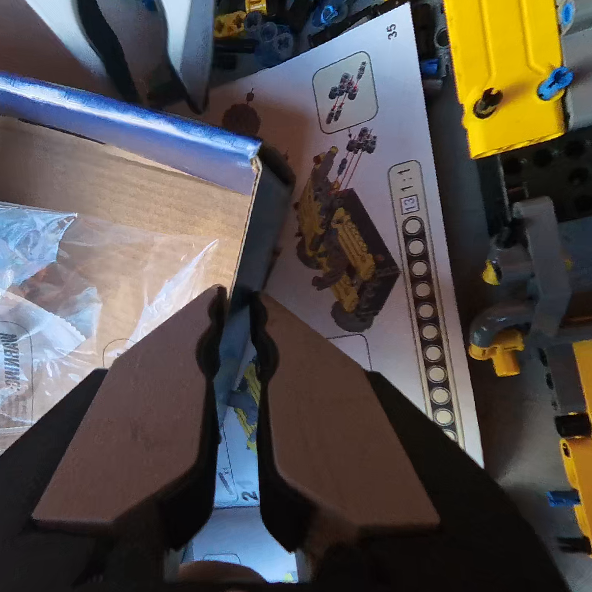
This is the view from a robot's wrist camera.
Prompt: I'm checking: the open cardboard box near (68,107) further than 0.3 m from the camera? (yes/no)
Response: No

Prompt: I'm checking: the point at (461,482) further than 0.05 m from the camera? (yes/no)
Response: Yes

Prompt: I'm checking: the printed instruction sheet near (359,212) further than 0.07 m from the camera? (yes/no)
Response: Yes

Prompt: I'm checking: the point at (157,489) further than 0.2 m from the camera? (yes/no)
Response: No

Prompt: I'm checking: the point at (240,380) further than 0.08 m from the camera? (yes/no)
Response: Yes

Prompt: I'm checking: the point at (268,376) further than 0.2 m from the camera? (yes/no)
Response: No

